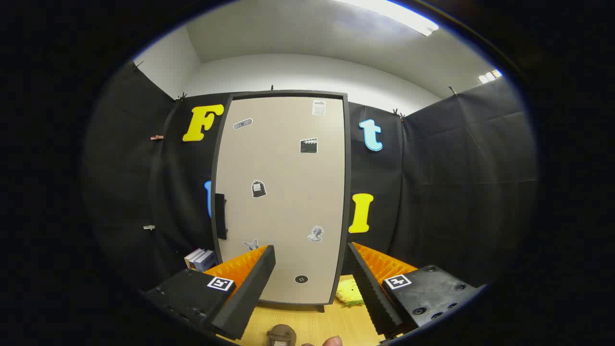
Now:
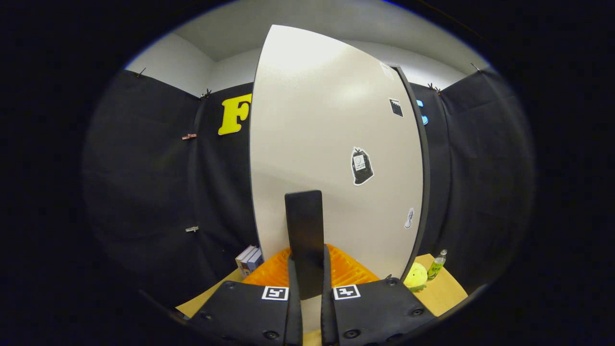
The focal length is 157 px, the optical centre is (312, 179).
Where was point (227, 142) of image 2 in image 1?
[189, 149]
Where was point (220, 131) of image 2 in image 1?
[184, 138]
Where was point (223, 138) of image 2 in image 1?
[186, 144]
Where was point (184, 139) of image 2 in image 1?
[152, 139]
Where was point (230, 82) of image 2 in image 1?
[206, 89]
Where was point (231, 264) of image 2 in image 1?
[180, 263]
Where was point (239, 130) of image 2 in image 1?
[201, 140]
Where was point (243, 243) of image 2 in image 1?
[194, 246]
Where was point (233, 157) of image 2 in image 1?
[191, 164]
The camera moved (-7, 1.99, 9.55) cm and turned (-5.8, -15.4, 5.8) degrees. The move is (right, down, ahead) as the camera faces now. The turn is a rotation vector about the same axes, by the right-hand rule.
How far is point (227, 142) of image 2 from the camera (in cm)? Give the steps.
Match in image 1: (189, 149)
Lens distortion: too large to triangulate
Estimated depth ~ 80.8 cm
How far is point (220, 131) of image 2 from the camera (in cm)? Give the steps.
Match in image 1: (184, 138)
Lens distortion: too large to triangulate
Estimated depth ~ 80.9 cm
